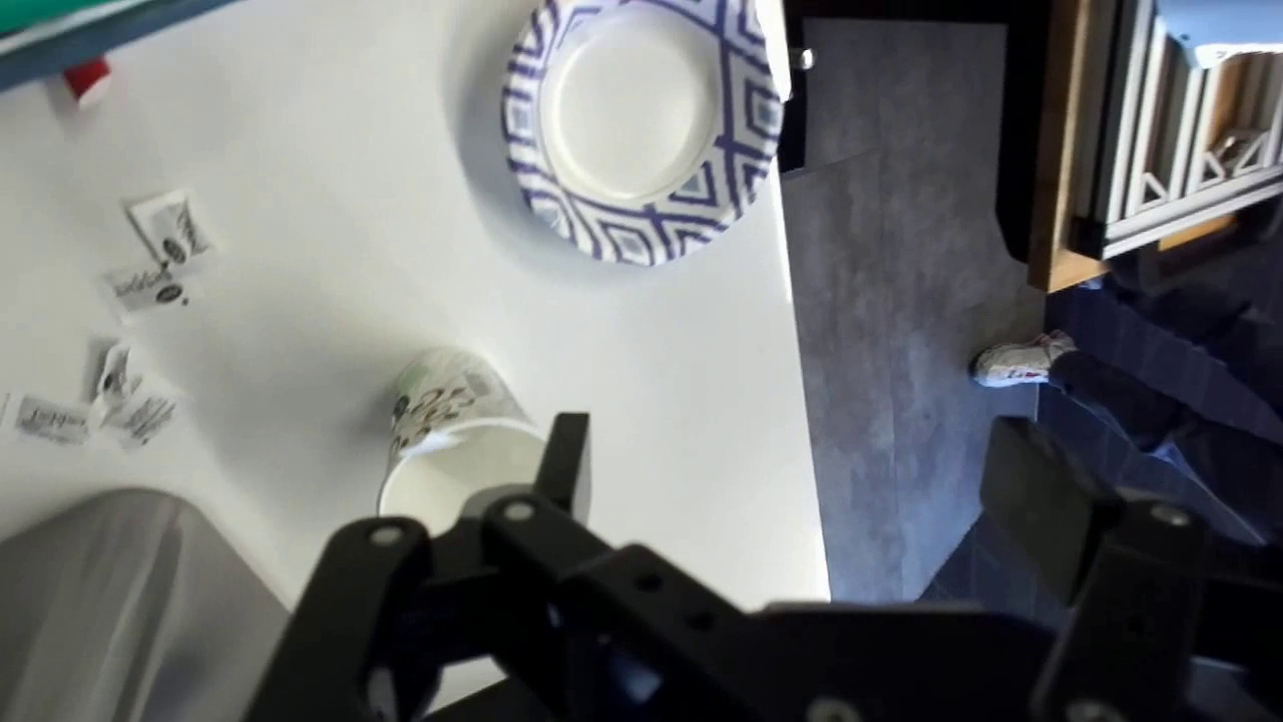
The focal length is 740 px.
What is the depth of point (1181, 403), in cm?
161.4
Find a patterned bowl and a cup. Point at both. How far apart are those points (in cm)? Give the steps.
Patterned bowl: pixel (644, 108), depth ≈ 40.5 cm
Cup: pixel (465, 449), depth ≈ 44.0 cm
Offset in the image plane ≈ 22.0 cm
Depth offset = 44.0 − 40.5 = 3.5 cm
Straight-line distance = √(offset in the image plane² + depth offset²) = √(22.0² + 3.5²) = 22.3 cm
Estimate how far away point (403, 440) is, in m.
0.342
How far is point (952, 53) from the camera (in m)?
1.566
